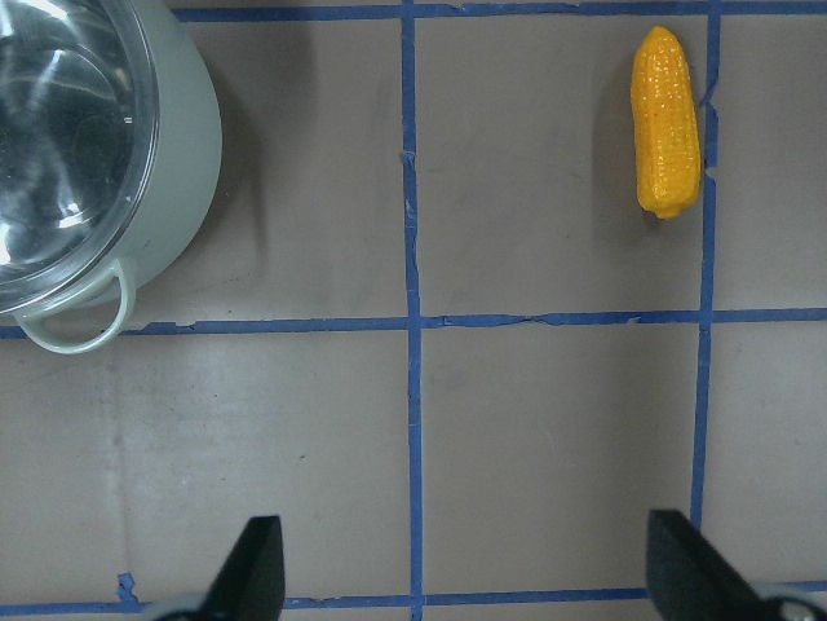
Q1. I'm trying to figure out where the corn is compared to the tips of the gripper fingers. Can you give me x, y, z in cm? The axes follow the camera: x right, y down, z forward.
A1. 16.6, -17.4, 26.8

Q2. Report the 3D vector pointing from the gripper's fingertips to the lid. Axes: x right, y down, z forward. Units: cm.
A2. -24.8, -21.0, 25.3

